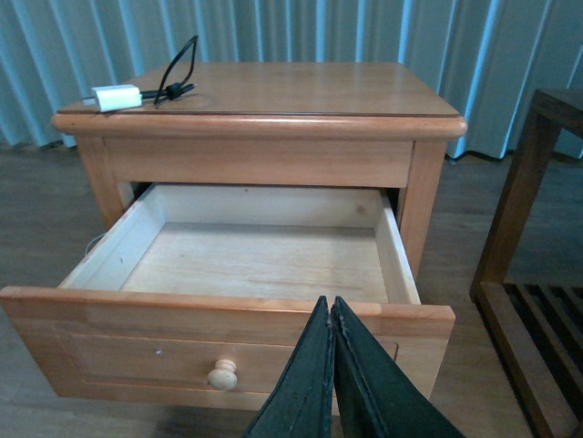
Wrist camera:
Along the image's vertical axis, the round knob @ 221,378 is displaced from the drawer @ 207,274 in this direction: down.
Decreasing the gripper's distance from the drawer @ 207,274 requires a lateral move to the left.
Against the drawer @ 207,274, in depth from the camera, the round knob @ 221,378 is closer.
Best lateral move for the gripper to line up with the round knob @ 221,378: left.
